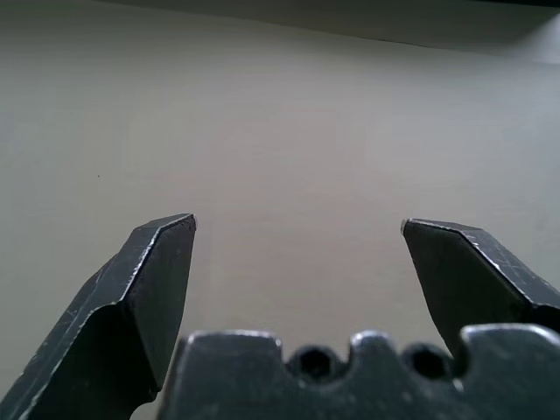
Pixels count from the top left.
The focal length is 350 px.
Now determine: point x=545, y=297 or point x=329, y=228, which is farther from the camera? Point x=329, y=228
Estimate the distance between the camera and point x=139, y=318. Roughly is fine. Write numbers in words. Six centimetres
From where the camera stands, is point x=277, y=183 or point x=130, y=276 closer? Point x=130, y=276
Camera-to-point x=136, y=253 range? Roughly is fine. Write numbers in words. Seven centimetres
Looking at this photo, what's the depth of point x=76, y=296? Roughly is fine. Write numbers in words. Six centimetres
Checking: how far is point x=136, y=253 from point x=545, y=297? Roughly is fine. Write numbers in words. Seven centimetres
